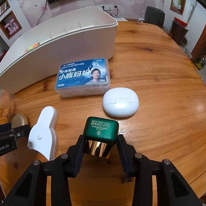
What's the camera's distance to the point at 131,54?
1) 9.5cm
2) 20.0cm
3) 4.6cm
2
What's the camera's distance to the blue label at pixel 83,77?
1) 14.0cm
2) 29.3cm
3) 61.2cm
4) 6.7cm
1
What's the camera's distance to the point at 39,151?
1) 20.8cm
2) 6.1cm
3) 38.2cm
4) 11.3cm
4
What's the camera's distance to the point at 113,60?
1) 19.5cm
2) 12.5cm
1
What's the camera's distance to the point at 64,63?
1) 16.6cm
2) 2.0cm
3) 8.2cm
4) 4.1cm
1
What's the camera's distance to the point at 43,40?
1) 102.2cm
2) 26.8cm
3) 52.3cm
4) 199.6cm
2
